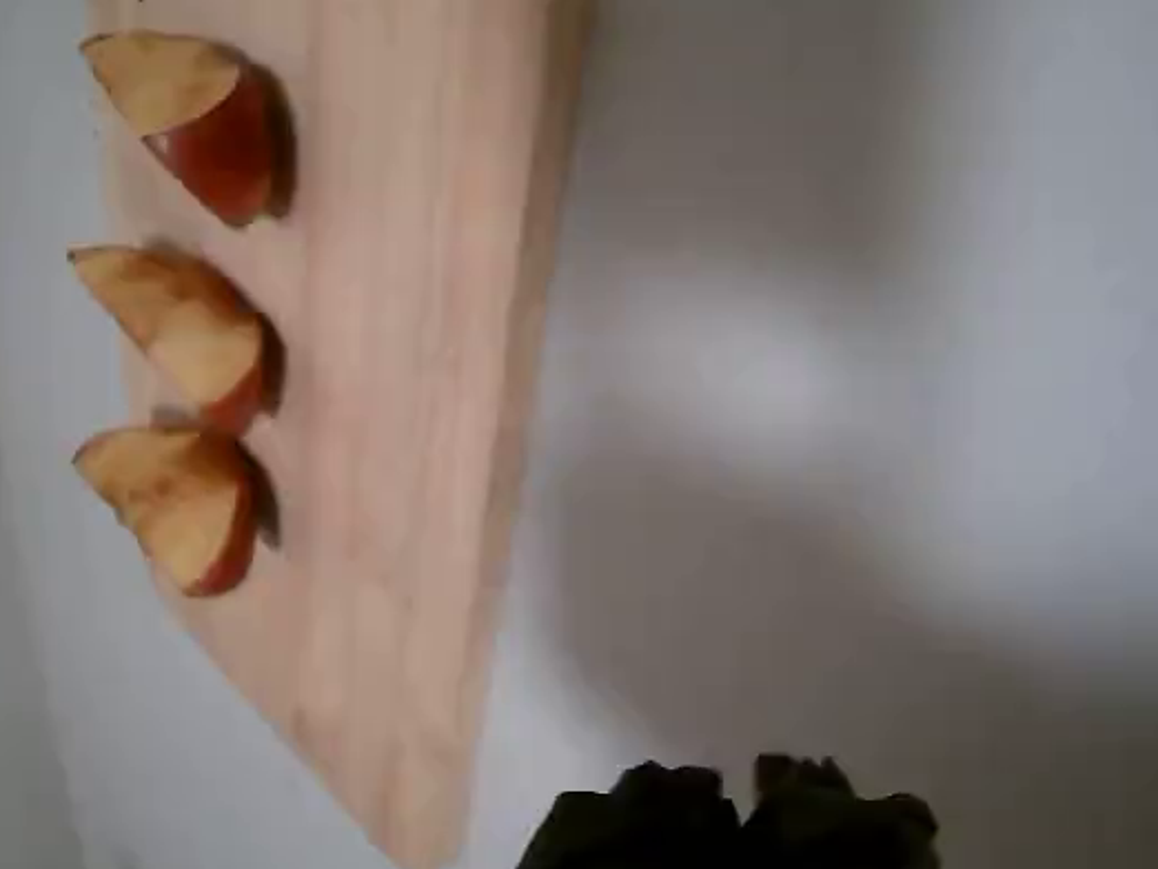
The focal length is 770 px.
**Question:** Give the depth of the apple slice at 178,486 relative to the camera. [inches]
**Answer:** Around 5.7in.

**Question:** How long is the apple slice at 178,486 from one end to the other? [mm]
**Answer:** Around 38mm.

